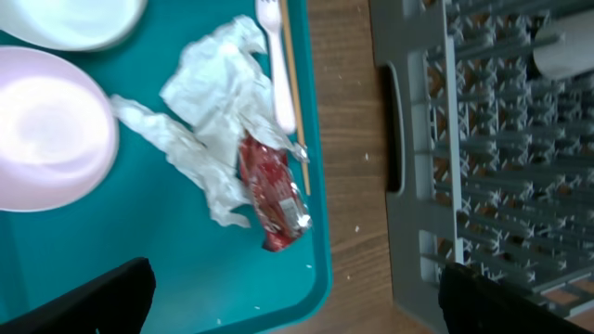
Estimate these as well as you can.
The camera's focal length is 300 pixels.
Question: How far does the teal tray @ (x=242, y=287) sit to either side of the jaws?
Answer: My estimate is 6.0 centimeters to the left.

Question: If you want to line up with the red wrapper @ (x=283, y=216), is it a left or a right move?
Answer: Easy: left.

Question: Is the teal tray still farther away than 10 centimeters along the line the tool tip is pointing? Write 1 for yes and 0 for no.
Answer: 1

Question: How much higher or lower than the tool line is the teal tray, as seen by the wrist camera?
Answer: Looks like 19.1 centimeters down.

Question: Range to the red wrapper?
Answer: Depth: 28.9 centimeters.

